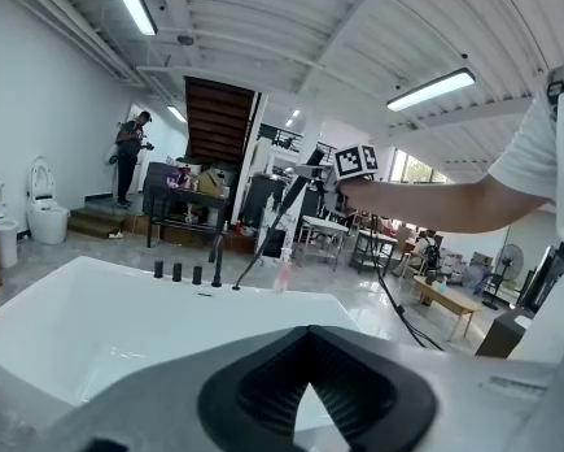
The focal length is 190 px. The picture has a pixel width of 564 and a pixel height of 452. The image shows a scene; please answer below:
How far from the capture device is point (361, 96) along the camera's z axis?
105.93 inches

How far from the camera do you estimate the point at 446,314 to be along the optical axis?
230.3cm

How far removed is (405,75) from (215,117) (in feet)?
11.638

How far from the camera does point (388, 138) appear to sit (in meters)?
3.446

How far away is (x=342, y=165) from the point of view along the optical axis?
0.396m

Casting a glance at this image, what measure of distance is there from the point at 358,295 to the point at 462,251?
4.670 meters

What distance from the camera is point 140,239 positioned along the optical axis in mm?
2734

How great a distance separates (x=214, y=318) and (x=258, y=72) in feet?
11.372

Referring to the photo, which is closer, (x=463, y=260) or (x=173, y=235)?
(x=173, y=235)

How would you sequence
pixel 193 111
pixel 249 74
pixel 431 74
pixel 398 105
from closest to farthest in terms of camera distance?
1. pixel 431 74
2. pixel 398 105
3. pixel 249 74
4. pixel 193 111

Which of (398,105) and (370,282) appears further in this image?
(370,282)

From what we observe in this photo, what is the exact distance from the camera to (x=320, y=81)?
261.7 cm

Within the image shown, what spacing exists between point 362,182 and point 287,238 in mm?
2599

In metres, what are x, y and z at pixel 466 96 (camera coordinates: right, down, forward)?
(2.295, -1.699, 1.606)

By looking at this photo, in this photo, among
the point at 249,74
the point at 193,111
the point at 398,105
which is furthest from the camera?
the point at 193,111

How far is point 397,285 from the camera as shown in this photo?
3.286 metres

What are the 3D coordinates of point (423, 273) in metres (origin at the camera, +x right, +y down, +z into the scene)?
(2.578, 0.870, 3.005)

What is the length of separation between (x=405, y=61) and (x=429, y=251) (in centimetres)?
305.5

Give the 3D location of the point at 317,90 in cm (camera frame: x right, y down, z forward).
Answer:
(54.7, -230.4, 291.4)

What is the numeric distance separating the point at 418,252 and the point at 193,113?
5.346 m

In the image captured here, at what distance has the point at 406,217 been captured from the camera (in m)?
0.360

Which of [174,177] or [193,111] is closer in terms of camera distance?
[174,177]

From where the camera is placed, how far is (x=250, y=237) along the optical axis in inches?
127.87
